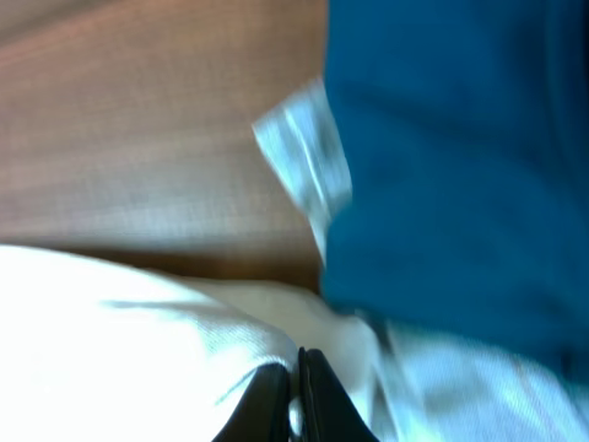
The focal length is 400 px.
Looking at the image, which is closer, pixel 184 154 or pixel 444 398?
pixel 444 398

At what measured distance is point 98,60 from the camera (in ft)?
0.848

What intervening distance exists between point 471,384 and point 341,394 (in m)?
0.058

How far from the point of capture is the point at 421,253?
9.7 cm

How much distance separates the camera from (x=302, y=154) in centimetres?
13.5

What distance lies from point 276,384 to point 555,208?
6.5 cm

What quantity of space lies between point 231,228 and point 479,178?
0.499 ft

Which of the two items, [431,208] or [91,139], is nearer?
[431,208]

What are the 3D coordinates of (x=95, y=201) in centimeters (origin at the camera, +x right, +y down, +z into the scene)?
(-12.6, -1.2, 25.4)

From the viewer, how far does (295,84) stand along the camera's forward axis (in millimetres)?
208

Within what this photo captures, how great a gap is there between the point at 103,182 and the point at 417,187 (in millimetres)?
218

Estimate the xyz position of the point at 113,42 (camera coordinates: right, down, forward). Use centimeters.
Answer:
(-11.6, -11.4, 25.5)

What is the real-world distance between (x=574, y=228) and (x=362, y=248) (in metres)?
0.047

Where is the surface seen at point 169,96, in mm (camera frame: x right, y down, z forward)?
(-74, -74, 237)

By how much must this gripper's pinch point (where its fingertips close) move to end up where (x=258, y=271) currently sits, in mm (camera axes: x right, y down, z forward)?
(-21, -8, 116)

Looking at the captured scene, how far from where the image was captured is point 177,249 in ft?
0.754

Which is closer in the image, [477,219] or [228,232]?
[477,219]

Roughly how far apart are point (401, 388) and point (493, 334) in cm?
3.5

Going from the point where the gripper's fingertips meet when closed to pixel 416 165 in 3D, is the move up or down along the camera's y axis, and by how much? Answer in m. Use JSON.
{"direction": "up", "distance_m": 0.048}

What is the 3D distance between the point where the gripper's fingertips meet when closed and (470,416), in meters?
0.051

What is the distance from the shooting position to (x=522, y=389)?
0.335 ft

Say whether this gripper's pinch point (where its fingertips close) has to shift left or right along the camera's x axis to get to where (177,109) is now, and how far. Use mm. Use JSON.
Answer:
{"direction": "left", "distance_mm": 70}

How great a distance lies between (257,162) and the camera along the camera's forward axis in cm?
21.4

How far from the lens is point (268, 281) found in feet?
0.683

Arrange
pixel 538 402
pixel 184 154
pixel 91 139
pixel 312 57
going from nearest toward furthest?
pixel 538 402
pixel 312 57
pixel 184 154
pixel 91 139

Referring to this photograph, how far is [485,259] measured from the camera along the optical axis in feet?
0.294

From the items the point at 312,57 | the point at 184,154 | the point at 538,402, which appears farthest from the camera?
the point at 184,154
